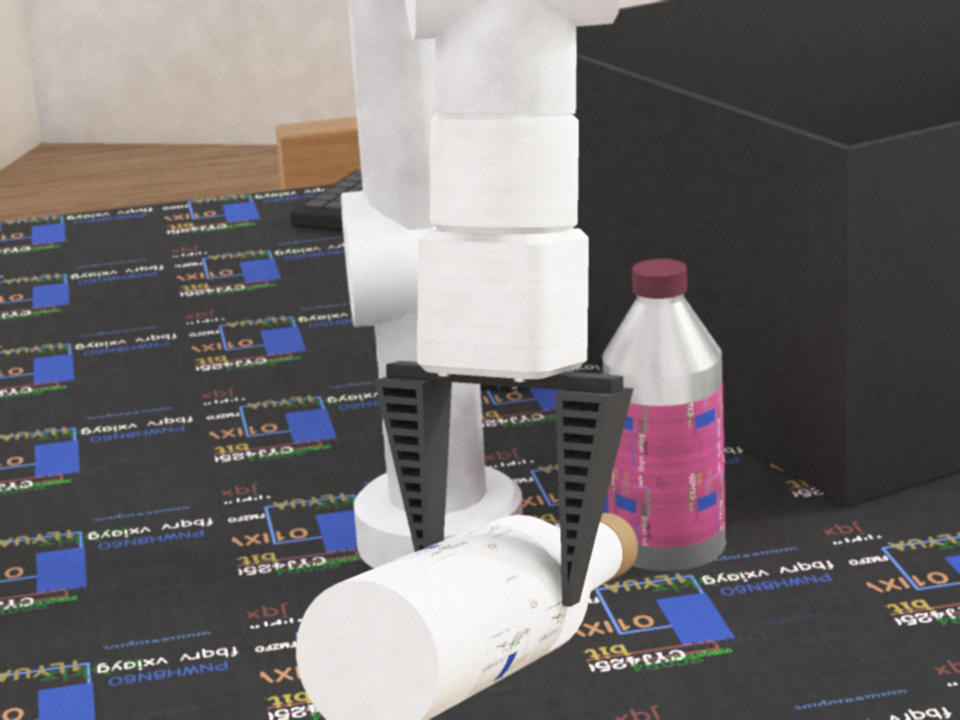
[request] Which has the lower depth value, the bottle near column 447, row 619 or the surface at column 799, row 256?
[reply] The bottle near column 447, row 619
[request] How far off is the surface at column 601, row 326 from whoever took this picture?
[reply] 151cm
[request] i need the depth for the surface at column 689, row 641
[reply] 116cm
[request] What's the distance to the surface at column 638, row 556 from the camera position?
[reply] 124cm
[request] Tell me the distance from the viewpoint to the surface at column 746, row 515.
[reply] 130cm
